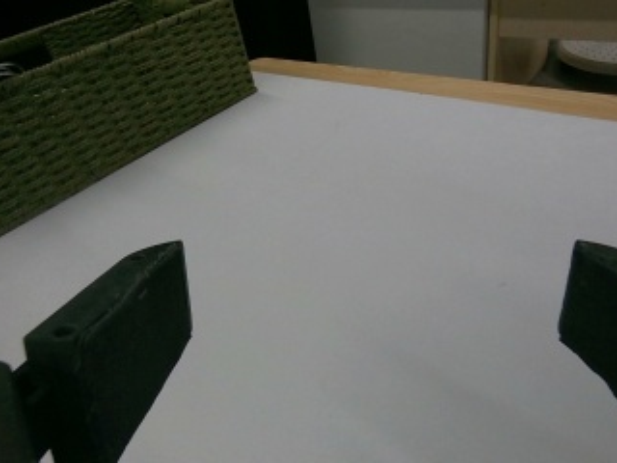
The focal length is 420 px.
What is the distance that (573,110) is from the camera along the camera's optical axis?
15.82 inches

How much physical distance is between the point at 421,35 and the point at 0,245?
149.5 cm

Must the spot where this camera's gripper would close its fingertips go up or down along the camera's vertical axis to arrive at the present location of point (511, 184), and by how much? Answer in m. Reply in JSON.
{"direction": "up", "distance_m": 0.042}

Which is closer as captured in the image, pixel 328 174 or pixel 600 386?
pixel 600 386

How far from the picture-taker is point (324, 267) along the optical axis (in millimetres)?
287

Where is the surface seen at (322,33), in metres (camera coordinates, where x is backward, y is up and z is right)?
(-1.807, 0.855, 0.065)

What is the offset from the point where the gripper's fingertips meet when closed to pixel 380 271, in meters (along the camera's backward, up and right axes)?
(-0.161, -0.020, 0.031)

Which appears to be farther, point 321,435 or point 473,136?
point 473,136

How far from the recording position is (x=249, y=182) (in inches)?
15.63

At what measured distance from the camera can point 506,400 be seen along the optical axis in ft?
0.62

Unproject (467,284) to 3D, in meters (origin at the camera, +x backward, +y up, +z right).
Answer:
(-0.248, -0.032, 0.097)

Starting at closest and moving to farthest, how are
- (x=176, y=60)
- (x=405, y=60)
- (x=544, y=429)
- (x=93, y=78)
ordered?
(x=544, y=429)
(x=93, y=78)
(x=176, y=60)
(x=405, y=60)

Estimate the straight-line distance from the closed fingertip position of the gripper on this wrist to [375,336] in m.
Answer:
0.14

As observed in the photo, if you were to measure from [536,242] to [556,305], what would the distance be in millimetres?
52

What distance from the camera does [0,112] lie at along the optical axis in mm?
387

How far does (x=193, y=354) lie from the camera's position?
0.838 ft

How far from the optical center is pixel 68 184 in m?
0.44

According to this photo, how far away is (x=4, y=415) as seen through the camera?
5.4cm

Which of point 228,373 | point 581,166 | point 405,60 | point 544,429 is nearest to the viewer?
point 544,429

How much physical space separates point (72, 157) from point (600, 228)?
0.47m

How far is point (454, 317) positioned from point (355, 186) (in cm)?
15.5

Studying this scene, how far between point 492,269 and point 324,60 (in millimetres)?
1825

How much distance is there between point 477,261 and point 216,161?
287 mm

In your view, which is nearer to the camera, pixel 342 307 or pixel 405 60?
pixel 342 307

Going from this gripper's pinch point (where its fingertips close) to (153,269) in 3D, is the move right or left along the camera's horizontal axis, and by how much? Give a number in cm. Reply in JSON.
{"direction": "left", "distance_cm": 4.6}

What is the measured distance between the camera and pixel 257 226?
339 mm

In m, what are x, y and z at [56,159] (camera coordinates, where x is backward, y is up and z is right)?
(-0.426, 0.071, -0.246)
